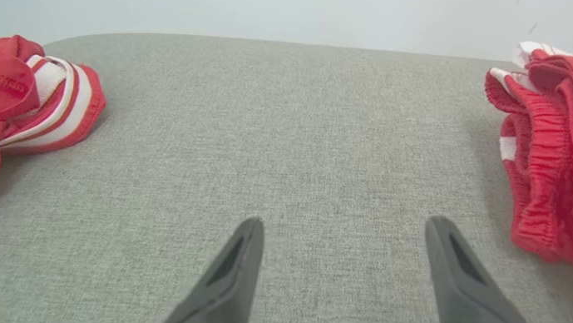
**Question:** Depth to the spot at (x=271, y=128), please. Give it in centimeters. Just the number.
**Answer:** 27.6

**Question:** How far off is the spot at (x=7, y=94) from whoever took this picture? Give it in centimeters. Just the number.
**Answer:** 25.1

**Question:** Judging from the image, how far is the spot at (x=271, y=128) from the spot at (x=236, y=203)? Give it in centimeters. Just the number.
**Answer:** 7.5

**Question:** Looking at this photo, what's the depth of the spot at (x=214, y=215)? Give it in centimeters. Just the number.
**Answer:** 21.2

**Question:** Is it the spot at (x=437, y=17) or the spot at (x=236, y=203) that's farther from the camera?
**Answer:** spot at (x=437, y=17)

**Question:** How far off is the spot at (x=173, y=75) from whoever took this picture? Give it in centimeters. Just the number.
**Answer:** 35.4

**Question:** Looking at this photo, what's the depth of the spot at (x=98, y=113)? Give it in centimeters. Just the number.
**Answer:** 28.2

